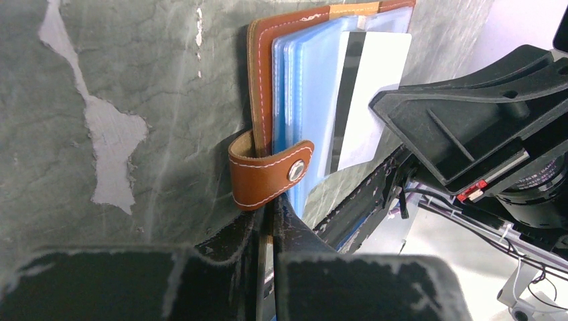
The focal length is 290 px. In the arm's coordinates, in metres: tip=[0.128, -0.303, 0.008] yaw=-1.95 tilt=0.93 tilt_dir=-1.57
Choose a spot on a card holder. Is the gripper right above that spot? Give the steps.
Card holder: at (266, 173)
Going straight down, the gripper lands at: (264, 192)
Gap right in the picture ≈ -0.026 m
Gap up in the picture ≈ 0.038 m
Picture right, in the arm's axes = (cos(yaw), sin(yaw)) = (cos(-1.95), sin(-1.95)) = (-0.370, -0.929)
Picture up, in the arm's axes = (-sin(yaw), cos(yaw)) = (0.929, -0.370)
Move = gap right × picture right + gap up × picture up = -0.026 × (-0.370, -0.929) + 0.038 × (0.929, -0.370) = (0.045, 0.010) m
Target = tip + move = (0.128, -0.303) + (0.045, 0.010) = (0.173, -0.293) m
Distance to move = √(0.045² + 0.010²) = 0.046 m
Lined up (within 0.02 m)? 0.046 ≥ 0.02, so no
